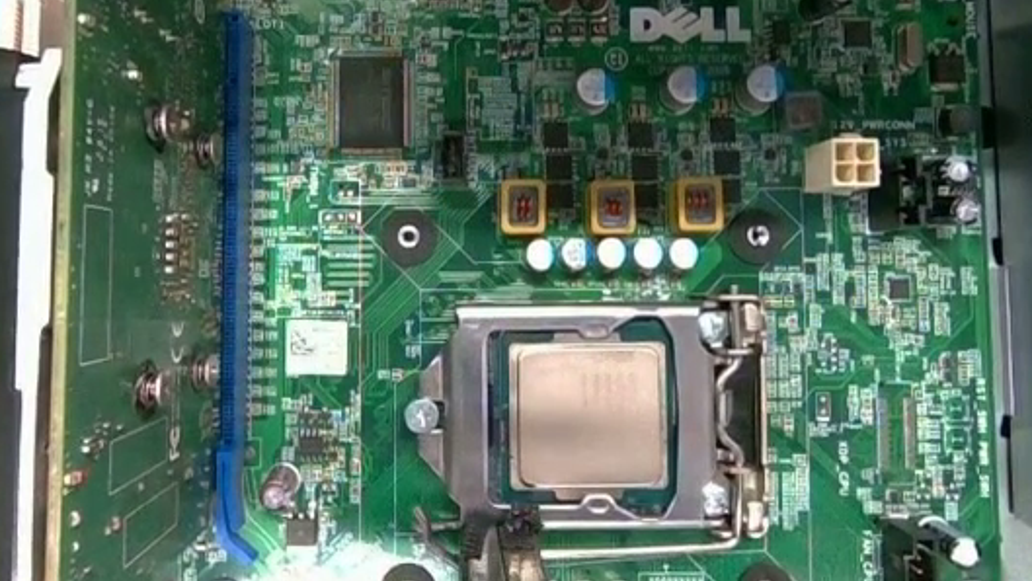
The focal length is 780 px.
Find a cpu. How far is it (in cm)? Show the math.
Position in the image: (588, 414)
Endpoints: (511, 417), (665, 414)
Span in the image = √((665 - 511)² + (417 - 414)²) = 154 px
Physical span ≈ 3.2 cm
Depth = focal length · physical span / span in the image = 780 · 3.2 / 154 = 16.2 cm
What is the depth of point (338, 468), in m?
0.164
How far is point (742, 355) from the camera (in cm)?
16.2
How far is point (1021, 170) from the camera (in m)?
0.168
